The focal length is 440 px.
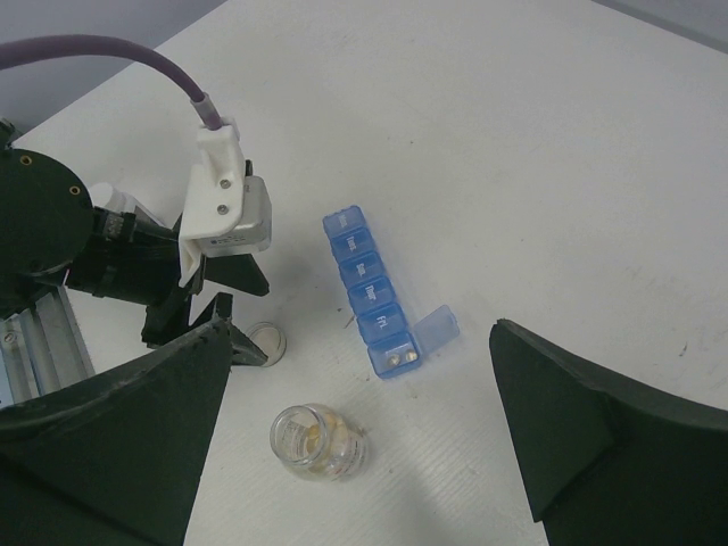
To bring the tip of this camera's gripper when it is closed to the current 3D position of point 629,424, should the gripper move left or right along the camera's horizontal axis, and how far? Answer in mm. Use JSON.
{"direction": "right", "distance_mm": 45}

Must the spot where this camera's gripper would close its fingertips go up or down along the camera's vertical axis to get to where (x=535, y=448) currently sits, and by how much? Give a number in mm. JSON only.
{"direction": "down", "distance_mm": 26}

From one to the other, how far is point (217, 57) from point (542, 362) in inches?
27.70

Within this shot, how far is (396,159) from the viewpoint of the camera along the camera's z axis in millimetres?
483

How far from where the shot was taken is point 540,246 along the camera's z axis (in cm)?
39.7

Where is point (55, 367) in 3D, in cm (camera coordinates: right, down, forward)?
(-32.8, 9.7, 46.3)

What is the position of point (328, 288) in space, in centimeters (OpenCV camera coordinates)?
(-3.6, 1.2, 42.8)

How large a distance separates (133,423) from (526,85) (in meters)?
0.522

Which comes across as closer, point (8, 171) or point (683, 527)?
point (683, 527)

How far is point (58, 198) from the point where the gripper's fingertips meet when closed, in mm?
165

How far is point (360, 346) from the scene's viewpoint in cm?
39.3

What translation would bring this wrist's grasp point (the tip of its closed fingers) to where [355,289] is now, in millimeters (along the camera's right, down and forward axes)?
(-8, -6, 246)

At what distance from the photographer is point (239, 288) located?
398 mm

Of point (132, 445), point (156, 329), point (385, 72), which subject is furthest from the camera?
point (385, 72)

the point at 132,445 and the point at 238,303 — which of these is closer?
the point at 132,445

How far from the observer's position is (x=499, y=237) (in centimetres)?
41.1

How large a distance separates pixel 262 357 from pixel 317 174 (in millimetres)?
223

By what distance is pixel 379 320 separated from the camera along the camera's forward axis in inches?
14.78

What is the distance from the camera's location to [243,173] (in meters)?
0.257

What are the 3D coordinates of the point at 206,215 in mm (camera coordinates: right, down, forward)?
(-88, -34, 244)

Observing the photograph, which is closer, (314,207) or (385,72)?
(314,207)

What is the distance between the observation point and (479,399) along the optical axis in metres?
0.349

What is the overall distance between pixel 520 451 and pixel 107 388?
0.344ft

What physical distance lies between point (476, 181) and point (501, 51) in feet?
0.647

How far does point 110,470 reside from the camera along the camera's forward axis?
7.9cm

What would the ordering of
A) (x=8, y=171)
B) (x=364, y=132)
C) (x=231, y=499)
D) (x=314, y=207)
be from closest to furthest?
(x=8, y=171), (x=231, y=499), (x=314, y=207), (x=364, y=132)

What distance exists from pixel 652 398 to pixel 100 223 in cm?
29.6
